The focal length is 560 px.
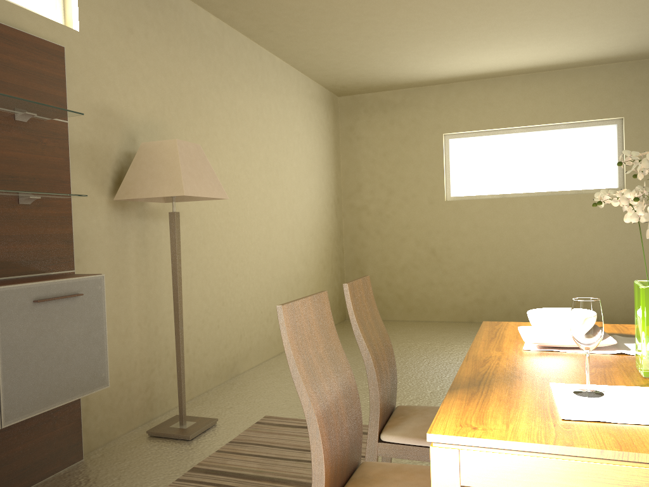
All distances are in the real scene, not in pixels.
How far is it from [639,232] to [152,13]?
554cm

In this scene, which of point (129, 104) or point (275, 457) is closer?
point (275, 457)

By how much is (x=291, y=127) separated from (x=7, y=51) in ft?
11.6

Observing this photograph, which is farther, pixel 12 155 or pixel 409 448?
pixel 12 155

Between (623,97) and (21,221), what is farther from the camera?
(623,97)

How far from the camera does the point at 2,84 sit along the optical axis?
268 centimetres

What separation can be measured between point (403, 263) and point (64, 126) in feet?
16.4

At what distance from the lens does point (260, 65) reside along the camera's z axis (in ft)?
17.6

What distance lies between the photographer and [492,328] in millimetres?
2301

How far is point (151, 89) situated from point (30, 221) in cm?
139

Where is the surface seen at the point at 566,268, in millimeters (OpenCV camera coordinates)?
(2855, 295, 6619)

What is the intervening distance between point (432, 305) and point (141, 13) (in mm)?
4908

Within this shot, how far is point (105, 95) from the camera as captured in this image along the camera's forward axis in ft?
11.1

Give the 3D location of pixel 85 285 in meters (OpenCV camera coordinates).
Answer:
(-1.14, 0.20, 2.68)

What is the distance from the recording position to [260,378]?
4701mm

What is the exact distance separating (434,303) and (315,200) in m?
2.04

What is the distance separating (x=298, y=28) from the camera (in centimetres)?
495

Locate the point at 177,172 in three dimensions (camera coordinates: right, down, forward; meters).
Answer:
(-0.84, -0.41, 3.23)

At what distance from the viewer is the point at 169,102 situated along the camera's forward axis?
157 inches

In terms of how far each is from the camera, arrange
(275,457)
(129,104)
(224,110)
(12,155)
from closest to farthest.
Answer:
(12,155), (275,457), (129,104), (224,110)

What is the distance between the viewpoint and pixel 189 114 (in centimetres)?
422

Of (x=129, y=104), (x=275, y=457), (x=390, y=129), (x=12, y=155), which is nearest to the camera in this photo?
(x=12, y=155)

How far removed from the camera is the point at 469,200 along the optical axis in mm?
6977
